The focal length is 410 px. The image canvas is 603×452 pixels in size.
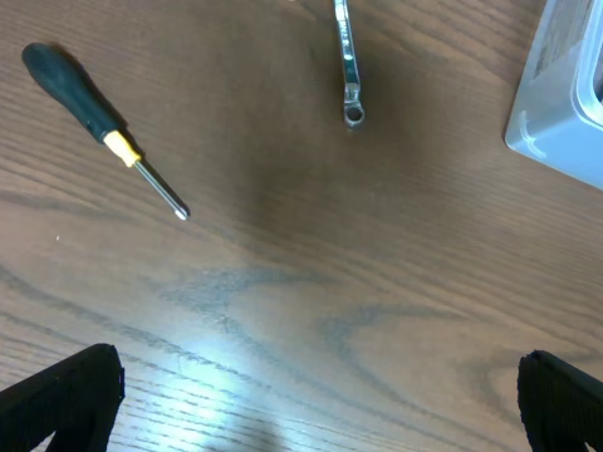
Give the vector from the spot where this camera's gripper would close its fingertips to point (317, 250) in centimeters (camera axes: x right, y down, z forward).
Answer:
(0.8, -1.6, 19.4)

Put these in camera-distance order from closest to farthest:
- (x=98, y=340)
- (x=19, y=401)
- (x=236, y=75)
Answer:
(x=19, y=401), (x=98, y=340), (x=236, y=75)

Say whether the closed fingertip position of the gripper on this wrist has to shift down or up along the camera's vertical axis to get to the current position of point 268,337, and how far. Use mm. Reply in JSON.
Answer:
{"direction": "down", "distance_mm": 42}

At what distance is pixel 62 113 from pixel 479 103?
0.990ft

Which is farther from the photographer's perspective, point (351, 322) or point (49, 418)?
point (351, 322)

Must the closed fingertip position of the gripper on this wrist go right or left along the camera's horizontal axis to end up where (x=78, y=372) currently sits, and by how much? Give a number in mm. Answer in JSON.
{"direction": "left", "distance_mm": 47}

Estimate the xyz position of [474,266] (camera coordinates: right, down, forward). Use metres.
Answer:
(0.129, 0.030, 0.297)

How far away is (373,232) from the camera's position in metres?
0.29

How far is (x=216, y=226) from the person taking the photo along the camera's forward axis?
0.28 m

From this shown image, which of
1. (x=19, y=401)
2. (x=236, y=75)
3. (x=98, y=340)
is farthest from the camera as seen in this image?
(x=236, y=75)

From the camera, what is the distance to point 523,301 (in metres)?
0.30

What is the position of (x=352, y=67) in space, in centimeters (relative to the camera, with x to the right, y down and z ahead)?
(3.7, -11.6, 29.5)

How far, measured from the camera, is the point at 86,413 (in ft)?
0.28

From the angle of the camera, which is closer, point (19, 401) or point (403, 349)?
point (19, 401)

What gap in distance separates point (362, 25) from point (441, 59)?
2.61 inches

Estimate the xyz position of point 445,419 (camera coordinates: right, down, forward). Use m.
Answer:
(0.103, 0.139, 0.286)

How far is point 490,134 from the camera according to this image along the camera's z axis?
0.31 metres

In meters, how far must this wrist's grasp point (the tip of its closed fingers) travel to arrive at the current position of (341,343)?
0.20

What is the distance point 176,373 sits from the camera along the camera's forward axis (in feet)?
0.90

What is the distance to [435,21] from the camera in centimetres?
31.1

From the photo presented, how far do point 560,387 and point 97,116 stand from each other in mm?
289

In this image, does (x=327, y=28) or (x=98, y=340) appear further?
(x=327, y=28)

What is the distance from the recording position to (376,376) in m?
0.28

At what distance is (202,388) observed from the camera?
275 millimetres

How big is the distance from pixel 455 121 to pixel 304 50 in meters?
0.12

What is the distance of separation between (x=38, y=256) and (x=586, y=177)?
0.39 m

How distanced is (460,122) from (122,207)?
25.3 centimetres
